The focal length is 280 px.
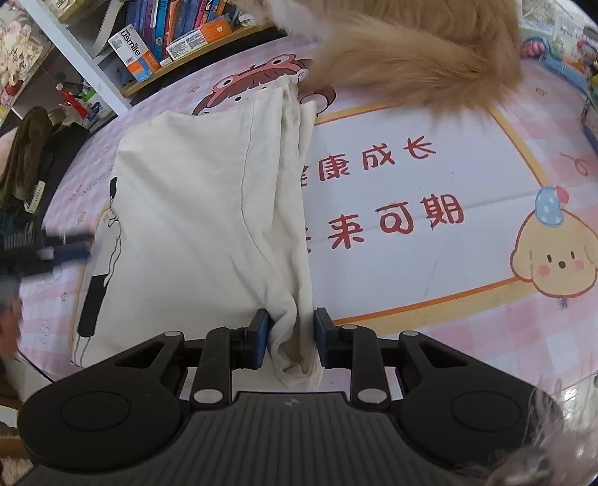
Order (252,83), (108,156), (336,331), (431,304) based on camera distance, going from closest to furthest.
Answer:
(336,331) → (431,304) → (252,83) → (108,156)

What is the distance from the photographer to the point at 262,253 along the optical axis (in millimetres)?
161

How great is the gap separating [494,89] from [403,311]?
0.259 m

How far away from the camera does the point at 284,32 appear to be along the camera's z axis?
0.433 metres

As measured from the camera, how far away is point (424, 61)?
0.684 feet

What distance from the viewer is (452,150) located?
18.7 cm

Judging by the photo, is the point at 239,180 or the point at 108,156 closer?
the point at 239,180

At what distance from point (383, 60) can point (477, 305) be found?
0.245 m

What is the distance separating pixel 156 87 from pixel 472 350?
0.727 m

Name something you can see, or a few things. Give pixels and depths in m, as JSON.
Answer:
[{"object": "pink checked mat", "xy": [411, 180], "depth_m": 0.188}, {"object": "cream shirt", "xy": [194, 209], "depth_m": 0.197}]

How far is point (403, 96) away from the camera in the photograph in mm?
234

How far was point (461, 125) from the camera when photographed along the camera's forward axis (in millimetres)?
195

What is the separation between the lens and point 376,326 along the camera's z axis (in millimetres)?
152

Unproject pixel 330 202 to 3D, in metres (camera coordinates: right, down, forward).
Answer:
(0.030, -0.035, 0.204)

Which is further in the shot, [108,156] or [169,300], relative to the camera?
[108,156]

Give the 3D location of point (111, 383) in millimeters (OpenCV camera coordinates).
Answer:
(-44, 33, 53)

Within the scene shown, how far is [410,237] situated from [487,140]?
12.4 cm

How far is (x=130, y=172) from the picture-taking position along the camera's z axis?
0.751 ft
